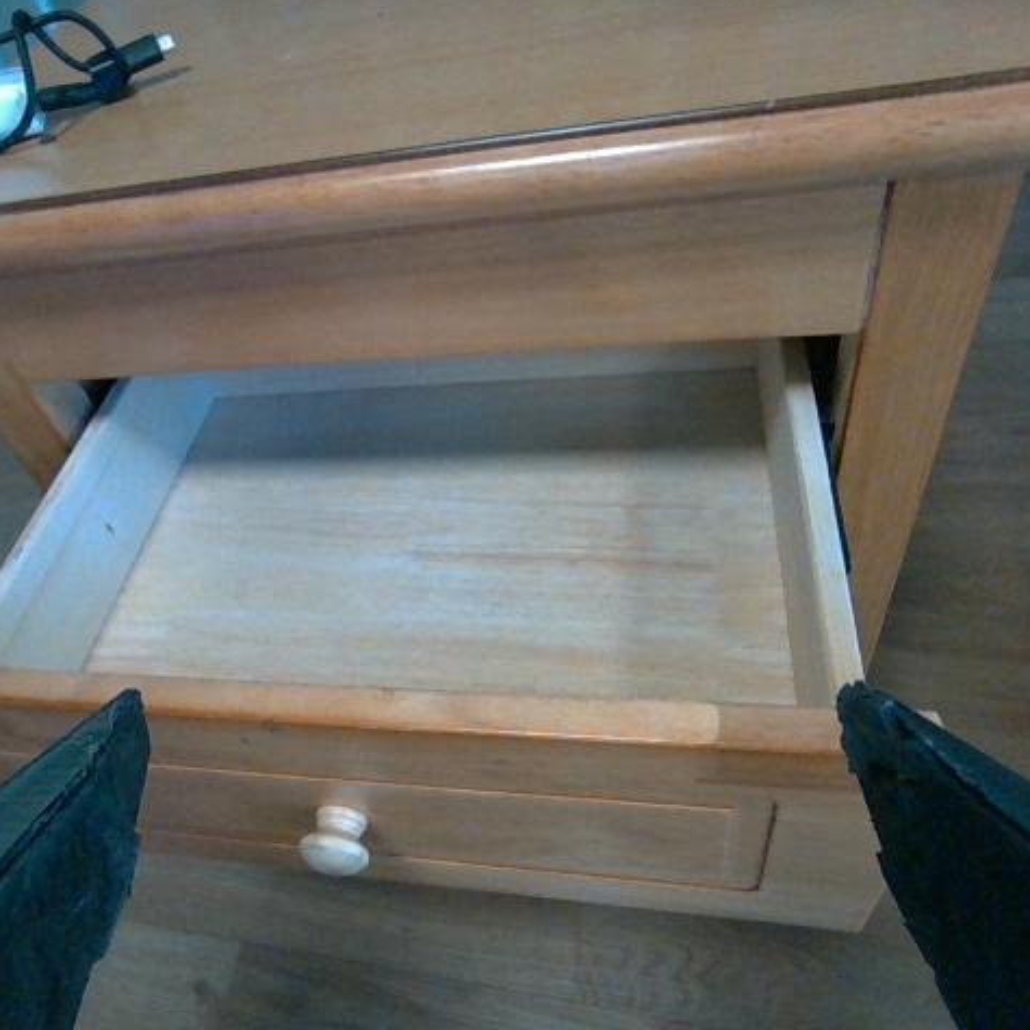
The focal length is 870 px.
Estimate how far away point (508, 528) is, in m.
0.438
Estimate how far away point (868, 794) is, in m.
0.098
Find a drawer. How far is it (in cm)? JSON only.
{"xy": [515, 608], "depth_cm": 40.6}
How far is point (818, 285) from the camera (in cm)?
30.6
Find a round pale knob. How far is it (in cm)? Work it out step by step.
Position in the image: (332, 851)
Edges: (333, 807), (333, 874)
Apparent span = 874 - 807 = 67 px
Real span: about 2.2 cm
Depth = focal length * real span / apparent span = 870 * 2.2 / 67 = 28.6 cm
